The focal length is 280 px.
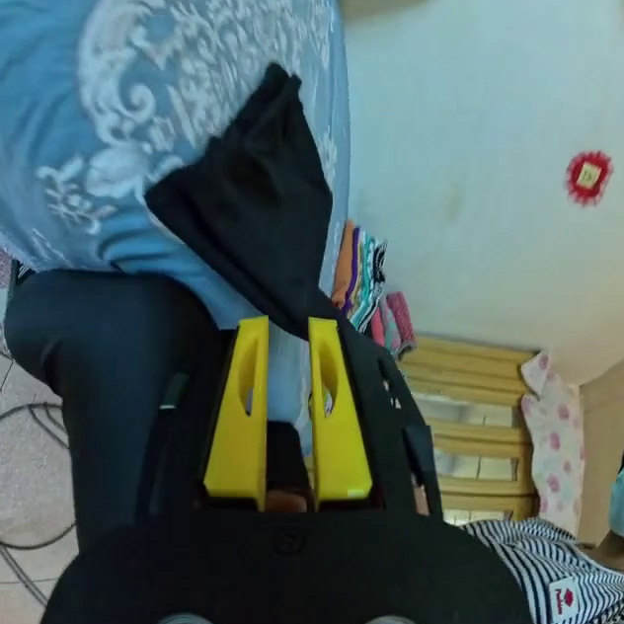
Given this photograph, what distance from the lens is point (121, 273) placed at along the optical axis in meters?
0.27

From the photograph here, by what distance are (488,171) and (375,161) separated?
66.8 cm

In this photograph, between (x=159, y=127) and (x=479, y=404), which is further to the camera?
(x=479, y=404)

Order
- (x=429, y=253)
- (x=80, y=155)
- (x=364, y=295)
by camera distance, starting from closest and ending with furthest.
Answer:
(x=80, y=155)
(x=364, y=295)
(x=429, y=253)

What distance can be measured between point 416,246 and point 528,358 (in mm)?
1979

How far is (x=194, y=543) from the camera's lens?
4.1 cm

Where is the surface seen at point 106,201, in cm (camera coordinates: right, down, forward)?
(-16.6, -9.4, 18.0)

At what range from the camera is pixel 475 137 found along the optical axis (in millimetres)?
1201

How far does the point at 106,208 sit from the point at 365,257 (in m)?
1.53

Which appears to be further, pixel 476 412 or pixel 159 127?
pixel 476 412

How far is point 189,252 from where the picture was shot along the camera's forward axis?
261 millimetres

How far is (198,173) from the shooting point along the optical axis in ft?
0.70

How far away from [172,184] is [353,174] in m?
1.63

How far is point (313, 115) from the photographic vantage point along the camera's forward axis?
0.70m

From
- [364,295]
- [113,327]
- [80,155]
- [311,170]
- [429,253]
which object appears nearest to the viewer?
[80,155]

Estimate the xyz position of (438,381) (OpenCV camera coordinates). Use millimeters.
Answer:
(1302, 684, 2631)

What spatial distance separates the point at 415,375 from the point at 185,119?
9.401 feet

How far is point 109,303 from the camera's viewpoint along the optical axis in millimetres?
240

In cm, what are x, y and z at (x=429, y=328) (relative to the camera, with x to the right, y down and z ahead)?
(123.9, 15.5, 279.0)

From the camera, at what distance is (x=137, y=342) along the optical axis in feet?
0.73

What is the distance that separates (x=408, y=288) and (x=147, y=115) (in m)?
2.40

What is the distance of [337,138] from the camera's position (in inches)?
42.20

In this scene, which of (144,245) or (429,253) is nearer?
(144,245)
